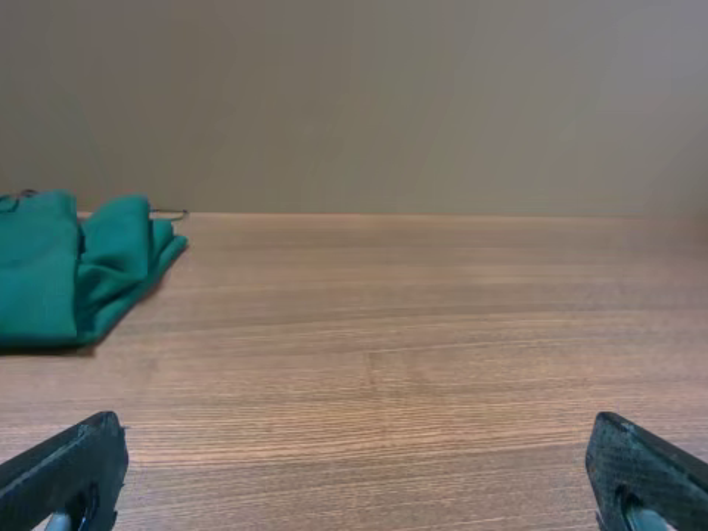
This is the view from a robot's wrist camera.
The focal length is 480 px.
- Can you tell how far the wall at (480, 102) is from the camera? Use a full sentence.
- The estimated depth of the wall at (480, 102) from the camera is 57.4 centimetres.
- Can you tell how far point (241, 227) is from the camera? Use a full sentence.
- The estimated depth of point (241, 227) from the camera is 57.2 centimetres.
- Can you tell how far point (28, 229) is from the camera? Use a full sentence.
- The estimated depth of point (28, 229) from the camera is 46.3 centimetres.
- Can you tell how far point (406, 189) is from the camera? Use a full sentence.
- The estimated depth of point (406, 189) from the camera is 62.2 centimetres.
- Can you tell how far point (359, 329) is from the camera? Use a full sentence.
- The estimated depth of point (359, 329) from the camera is 41.6 centimetres.
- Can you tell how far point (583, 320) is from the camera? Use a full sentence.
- The estimated depth of point (583, 320) from the camera is 45.0 centimetres.
